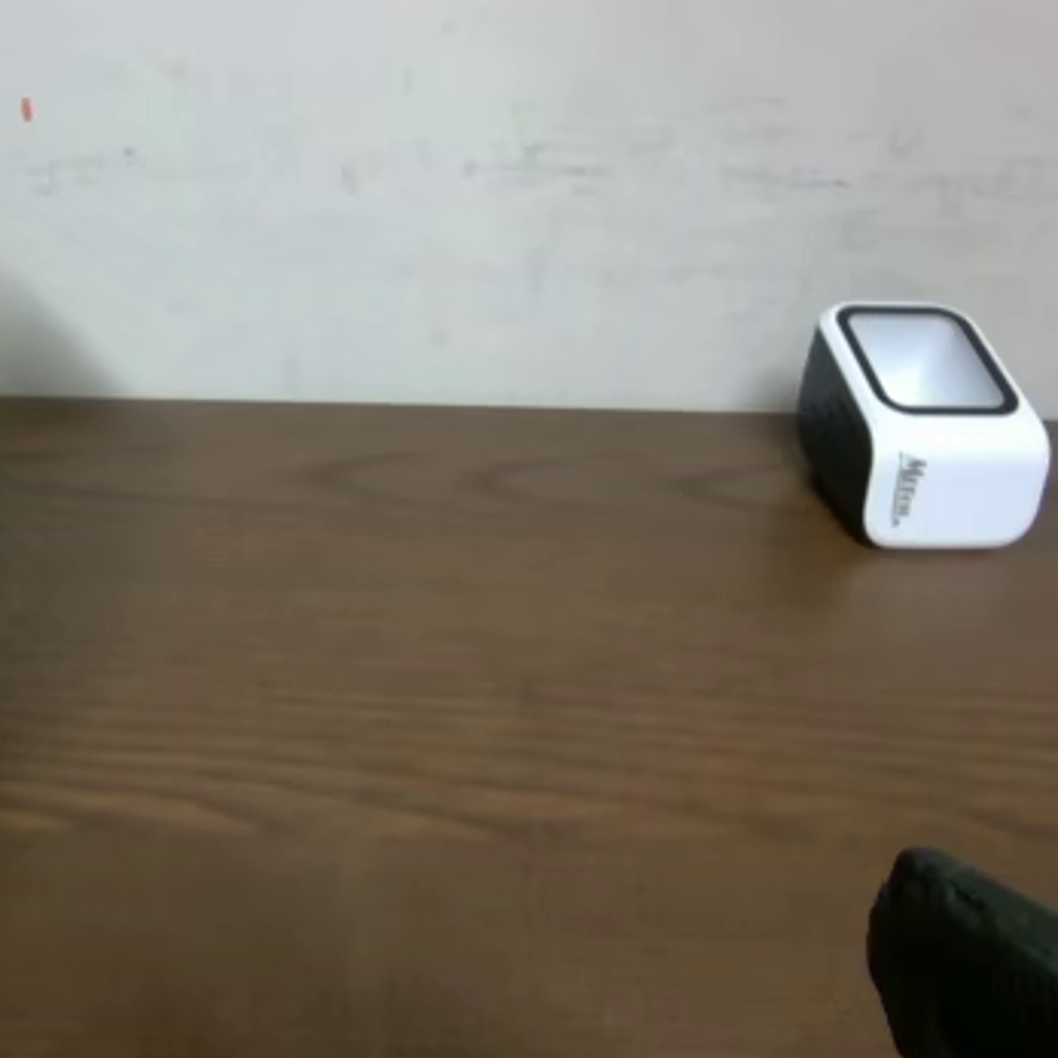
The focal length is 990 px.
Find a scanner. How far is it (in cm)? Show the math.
Location: (925, 431)
Opposite edges: (797, 425), (1044, 425)
Size in pixels = 1044 - 797 = 247 px
Real size: about 11.6 cm
Depth = focal length * real size / size in pixels = 990 * 11.6 / 247 = 46.5 cm
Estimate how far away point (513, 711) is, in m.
0.38
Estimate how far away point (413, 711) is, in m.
0.37
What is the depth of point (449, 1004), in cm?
26.9
